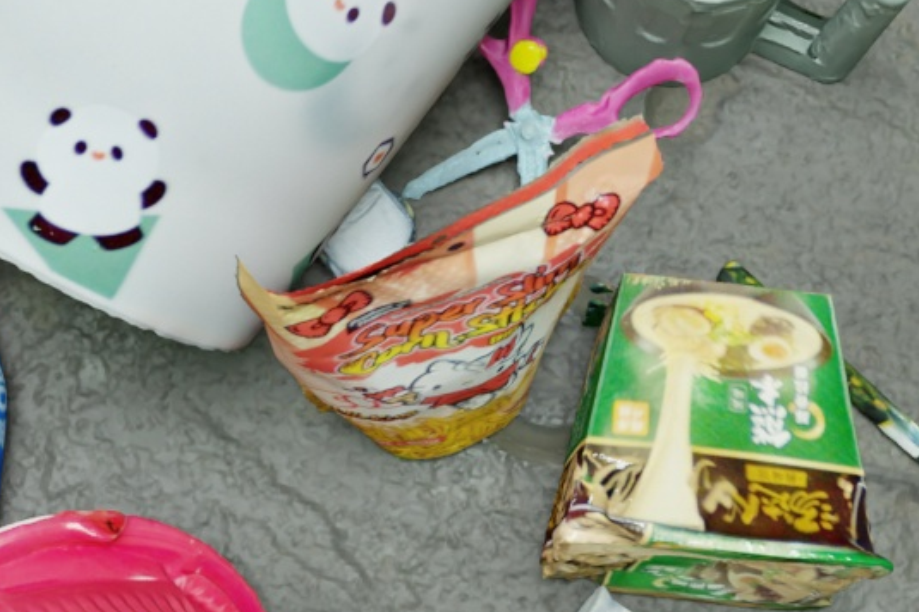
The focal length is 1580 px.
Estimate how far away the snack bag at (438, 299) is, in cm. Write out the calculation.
Endpoints: (251, 310), (662, 156)
Actual size ~ 15.0 cm
Apparent size = sqrt((662 - 251)**2 + (310 - 156)**2) = 439 px
Depth = focal length * actual size / apparent size = 1580 * 15.0 / 439 = 54.0 cm
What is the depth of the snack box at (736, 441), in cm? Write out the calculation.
Endpoints: (541, 563), (890, 563)
Actual size ~ 13.1 cm
Apparent size = 890 - 541 = 349 px
Depth = focal length * actual size / apparent size = 1580 * 13.1 / 349 = 59.3 cm
